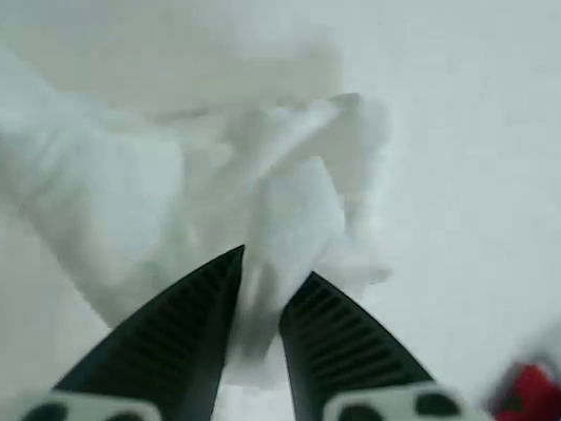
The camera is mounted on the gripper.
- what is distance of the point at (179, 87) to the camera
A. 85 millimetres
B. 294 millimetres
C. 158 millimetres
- C. 158 millimetres
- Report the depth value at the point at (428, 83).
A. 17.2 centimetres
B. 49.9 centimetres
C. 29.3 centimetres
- A. 17.2 centimetres
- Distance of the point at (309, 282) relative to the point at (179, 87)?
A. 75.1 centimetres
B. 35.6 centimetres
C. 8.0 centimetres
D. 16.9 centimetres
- C. 8.0 centimetres
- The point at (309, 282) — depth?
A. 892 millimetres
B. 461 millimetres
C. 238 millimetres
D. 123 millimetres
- D. 123 millimetres
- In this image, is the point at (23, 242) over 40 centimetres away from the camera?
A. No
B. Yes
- A. No
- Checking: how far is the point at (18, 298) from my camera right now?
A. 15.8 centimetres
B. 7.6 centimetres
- A. 15.8 centimetres
